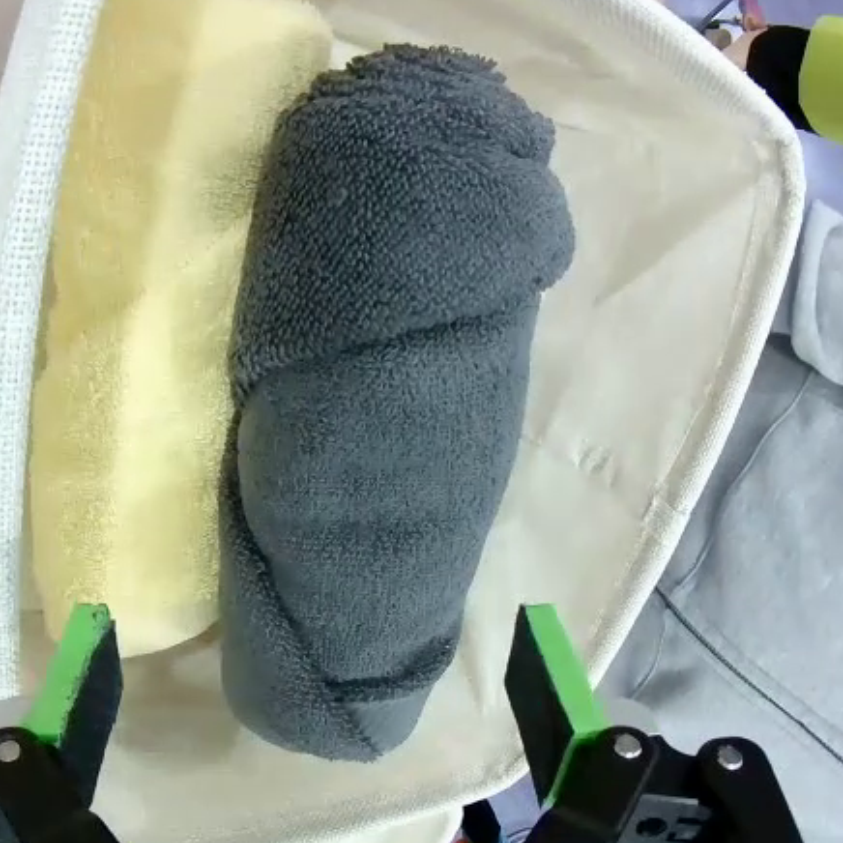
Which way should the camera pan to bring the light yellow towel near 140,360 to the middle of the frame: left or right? left
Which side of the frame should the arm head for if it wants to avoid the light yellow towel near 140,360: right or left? right
